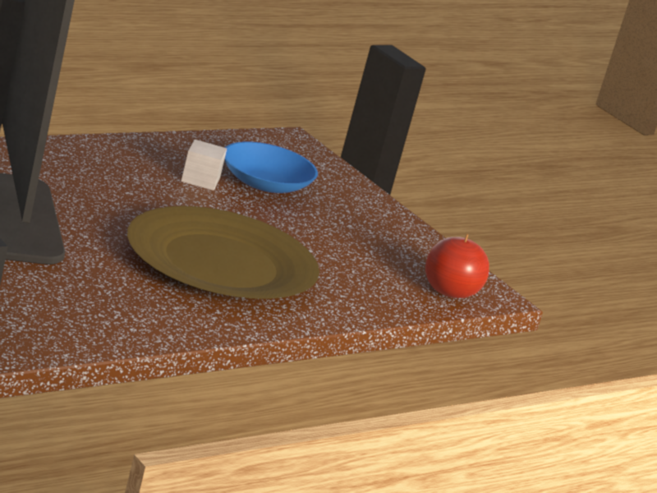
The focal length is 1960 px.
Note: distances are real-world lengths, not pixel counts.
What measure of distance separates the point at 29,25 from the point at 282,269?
44.6 centimetres

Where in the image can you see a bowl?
(269, 167)

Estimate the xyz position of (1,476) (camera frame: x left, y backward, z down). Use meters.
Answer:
(0.519, -3.099, 0.364)

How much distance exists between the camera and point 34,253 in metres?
2.234

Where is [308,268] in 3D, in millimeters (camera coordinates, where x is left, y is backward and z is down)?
(24, -2367, 26)

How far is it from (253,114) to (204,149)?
2267 mm

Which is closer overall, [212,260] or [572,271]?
[212,260]

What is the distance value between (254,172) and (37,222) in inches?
15.93

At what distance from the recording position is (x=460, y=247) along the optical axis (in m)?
2.396

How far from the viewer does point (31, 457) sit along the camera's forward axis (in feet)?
10.402

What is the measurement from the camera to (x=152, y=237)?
7.701 feet

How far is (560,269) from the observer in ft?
14.456

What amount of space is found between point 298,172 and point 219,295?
1.317ft

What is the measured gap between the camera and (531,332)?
4067 mm

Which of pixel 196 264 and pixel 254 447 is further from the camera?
pixel 196 264

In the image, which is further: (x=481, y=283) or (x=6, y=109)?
(x=481, y=283)

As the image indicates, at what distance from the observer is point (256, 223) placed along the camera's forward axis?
8.028 ft

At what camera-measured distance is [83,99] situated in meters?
4.622
